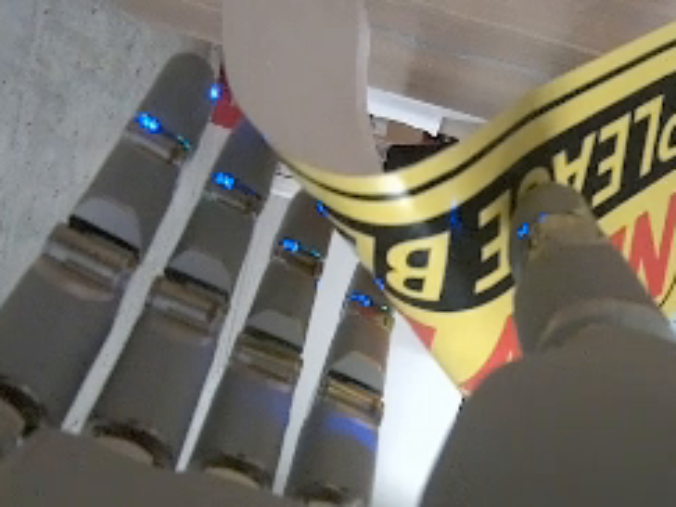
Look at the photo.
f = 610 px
1. Camera distance of pixel (666, 20)? Tell me briefly.
The depth is 32.9cm.
2. How far into the scene is pixel (646, 6), counting from the camera? Tell me briefly.
Around 31.9cm.
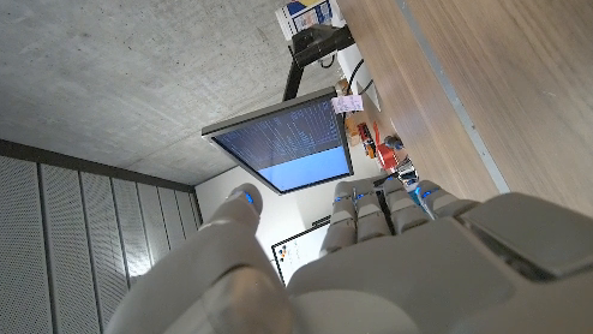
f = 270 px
3. Camera distance of pixel (73, 274)? Tell me briefly.
The depth is 142.2cm.
4. How far into the scene is pixel (199, 119), counting from the camera? Tell me briefly.
Around 176.8cm.
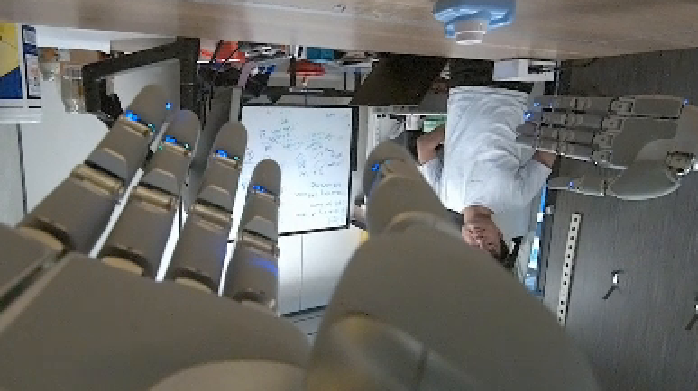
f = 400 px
5. Camera distance of pixel (693, 226)? Tell me briefly.
The depth is 213.9cm.
6. How far into the scene is pixel (392, 38), counting from the camera? Tell me briefly.
Around 75.4cm.
